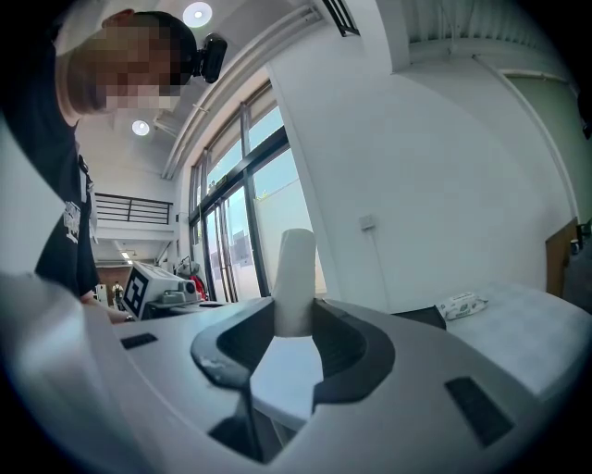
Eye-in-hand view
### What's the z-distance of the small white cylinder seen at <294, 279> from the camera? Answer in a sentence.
The depth of the small white cylinder seen at <294, 279> is 0.11 m.

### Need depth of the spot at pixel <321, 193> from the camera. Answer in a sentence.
The camera is separated from the spot at pixel <321, 193> by 1.00 m.

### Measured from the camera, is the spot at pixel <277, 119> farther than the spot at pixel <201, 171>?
No.

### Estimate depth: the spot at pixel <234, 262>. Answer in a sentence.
The estimated depth of the spot at pixel <234, 262> from the camera is 2.07 m.

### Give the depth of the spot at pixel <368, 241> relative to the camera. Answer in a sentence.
In camera coordinates, the spot at pixel <368, 241> has a depth of 0.82 m.

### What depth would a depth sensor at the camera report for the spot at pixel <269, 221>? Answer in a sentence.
In camera coordinates, the spot at pixel <269, 221> has a depth of 1.73 m.

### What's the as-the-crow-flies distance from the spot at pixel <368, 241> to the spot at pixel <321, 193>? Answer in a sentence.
The direct distance between the spot at pixel <368, 241> and the spot at pixel <321, 193> works out to 0.47 m.

